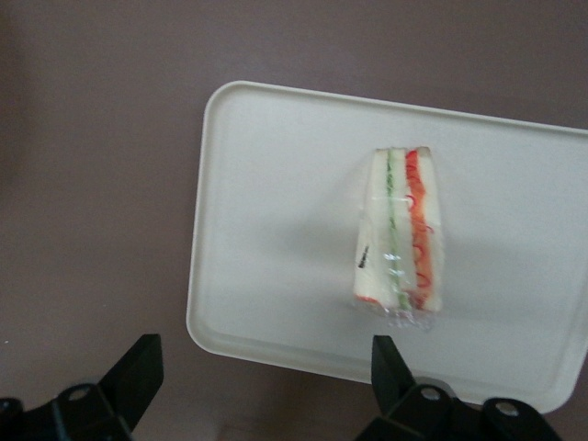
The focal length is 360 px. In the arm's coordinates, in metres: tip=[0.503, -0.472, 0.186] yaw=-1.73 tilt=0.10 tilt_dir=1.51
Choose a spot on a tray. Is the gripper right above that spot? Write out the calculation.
Tray: at (277, 231)
Where the gripper would land: (302, 246)
Offset right in the picture: about -0.025 m
Offset up in the picture: about 0.015 m
Picture right, in the arm's axes = (cos(yaw), sin(yaw)) = (cos(-1.73), sin(-1.73)) = (-0.159, -0.987)
Picture up, in the arm's axes = (-sin(yaw), cos(yaw)) = (0.987, -0.159)
Move = offset right * picture right + offset up * picture up = -0.025 * (-0.159, -0.987) + 0.015 * (0.987, -0.159) = (0.019, 0.022) m
Goal = tip + move = (0.503, -0.472) + (0.019, 0.022) = (0.522, -0.450) m
Length of the move = sqrt(0.019^2 + 0.022^2) = 0.029 m
Lined up (within 0.02 m)? 0.029 >= 0.02, so no
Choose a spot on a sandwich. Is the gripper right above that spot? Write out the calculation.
Sandwich: at (402, 234)
Where the gripper would land: (302, 246)
Offset right in the picture: about 0.082 m
Offset up in the picture: about 0.025 m
Picture right, in the arm's axes = (cos(yaw), sin(yaw)) = (cos(-1.73), sin(-1.73)) = (-0.159, -0.987)
Picture up, in the arm's axes = (-sin(yaw), cos(yaw)) = (0.987, -0.159)
Move = offset right * picture right + offset up * picture up = 0.082 * (-0.159, -0.987) + 0.025 * (0.987, -0.159) = (0.012, -0.085) m
Goal = tip + move = (0.503, -0.472) + (0.012, -0.085) = (0.515, -0.557) m
Length of the move = sqrt(0.012^2 + (-0.085)^2) = 0.086 m
Lined up (within 0.02 m)? 0.086 >= 0.02, so no
